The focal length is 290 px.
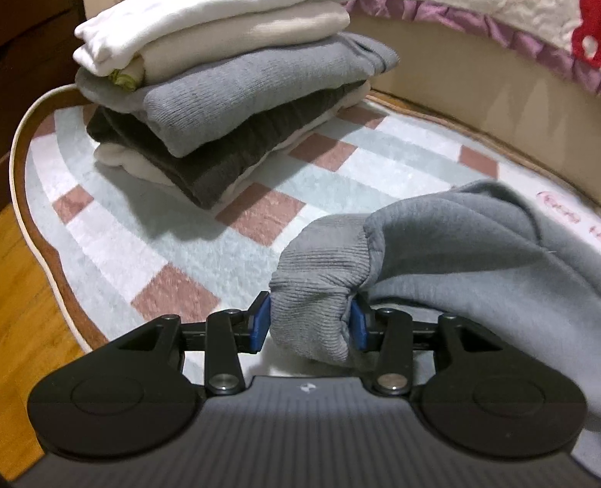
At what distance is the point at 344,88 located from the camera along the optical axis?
0.358 meters

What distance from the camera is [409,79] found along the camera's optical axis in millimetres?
457

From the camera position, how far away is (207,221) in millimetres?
280

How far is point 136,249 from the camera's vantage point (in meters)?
0.256

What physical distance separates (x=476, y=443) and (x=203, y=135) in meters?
0.235

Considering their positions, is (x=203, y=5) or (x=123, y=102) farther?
(x=123, y=102)

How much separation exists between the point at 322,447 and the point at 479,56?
55.6 cm

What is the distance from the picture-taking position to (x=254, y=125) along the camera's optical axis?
0.832ft

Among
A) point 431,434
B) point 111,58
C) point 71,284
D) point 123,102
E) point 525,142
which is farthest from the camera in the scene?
point 525,142

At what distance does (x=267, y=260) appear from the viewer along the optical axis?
253mm

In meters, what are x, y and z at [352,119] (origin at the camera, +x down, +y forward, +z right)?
(-0.195, 0.417, 0.081)

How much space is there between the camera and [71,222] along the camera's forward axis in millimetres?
276

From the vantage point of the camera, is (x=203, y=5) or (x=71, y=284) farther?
(x=71, y=284)

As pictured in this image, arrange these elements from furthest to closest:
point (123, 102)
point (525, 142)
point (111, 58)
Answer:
point (525, 142)
point (123, 102)
point (111, 58)

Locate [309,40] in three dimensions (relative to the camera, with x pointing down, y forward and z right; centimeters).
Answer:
(-21.8, 25.1, 0.9)

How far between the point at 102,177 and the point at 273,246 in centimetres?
28.1

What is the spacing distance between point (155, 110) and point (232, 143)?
82 mm

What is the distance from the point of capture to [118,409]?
4.5cm

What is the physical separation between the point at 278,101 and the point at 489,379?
0.864ft

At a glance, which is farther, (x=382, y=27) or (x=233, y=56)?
(x=382, y=27)

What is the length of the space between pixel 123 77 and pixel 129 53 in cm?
3.7

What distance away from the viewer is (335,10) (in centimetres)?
25.0

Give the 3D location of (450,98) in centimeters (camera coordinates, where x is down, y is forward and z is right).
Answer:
(-27.0, 43.3, 28.1)
